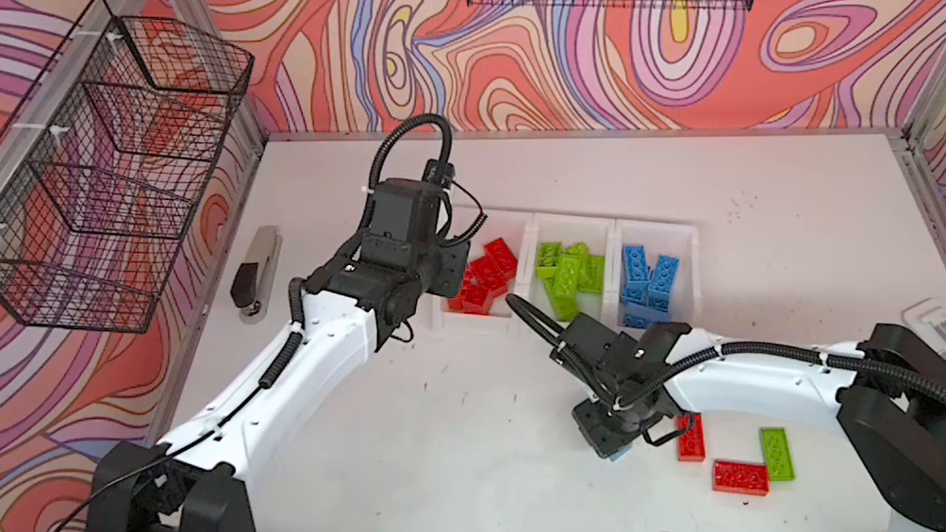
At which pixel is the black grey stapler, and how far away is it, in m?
(255, 274), 0.997 m
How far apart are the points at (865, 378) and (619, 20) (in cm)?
75.1
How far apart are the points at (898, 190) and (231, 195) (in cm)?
115.0
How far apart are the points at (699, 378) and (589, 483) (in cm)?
32.8
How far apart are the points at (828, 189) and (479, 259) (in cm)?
60.5
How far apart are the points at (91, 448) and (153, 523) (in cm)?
45.0
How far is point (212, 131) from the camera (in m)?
0.807
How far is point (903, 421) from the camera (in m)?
0.478
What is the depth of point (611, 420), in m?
0.772
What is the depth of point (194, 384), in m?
0.947
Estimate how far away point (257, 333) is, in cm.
99.6
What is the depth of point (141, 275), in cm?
74.6
